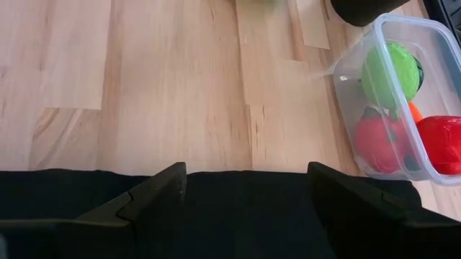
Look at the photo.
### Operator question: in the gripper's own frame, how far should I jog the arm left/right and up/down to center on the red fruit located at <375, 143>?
Right by 13.9 centimetres and down by 3.9 centimetres

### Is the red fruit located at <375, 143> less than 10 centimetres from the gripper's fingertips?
No

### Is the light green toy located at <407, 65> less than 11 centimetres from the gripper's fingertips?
No

